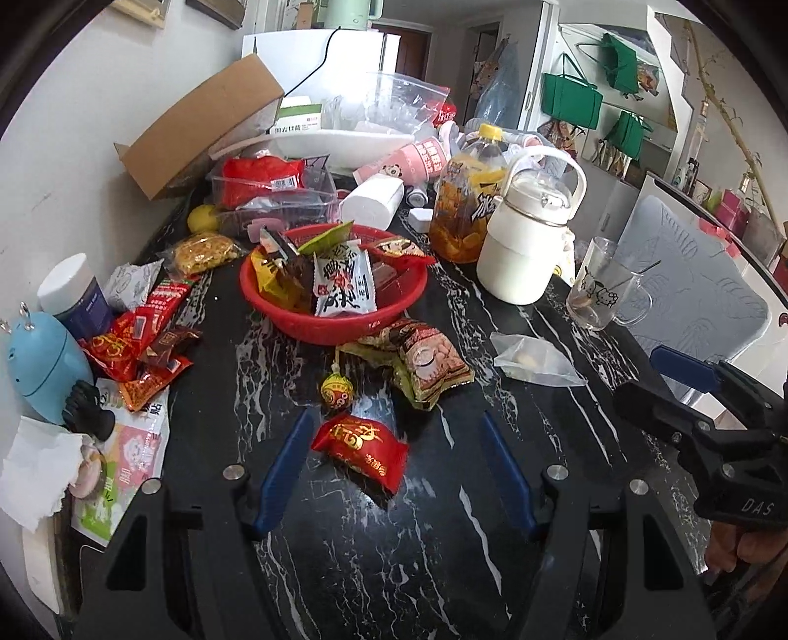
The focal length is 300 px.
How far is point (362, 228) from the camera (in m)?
0.340
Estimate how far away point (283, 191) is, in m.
0.408
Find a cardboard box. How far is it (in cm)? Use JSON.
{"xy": [168, 158], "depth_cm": 26.1}
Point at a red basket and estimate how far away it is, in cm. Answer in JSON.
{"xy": [329, 332], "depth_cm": 22.7}
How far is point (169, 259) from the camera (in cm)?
32.3
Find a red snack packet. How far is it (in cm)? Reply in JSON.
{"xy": [362, 443], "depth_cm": 18.3}
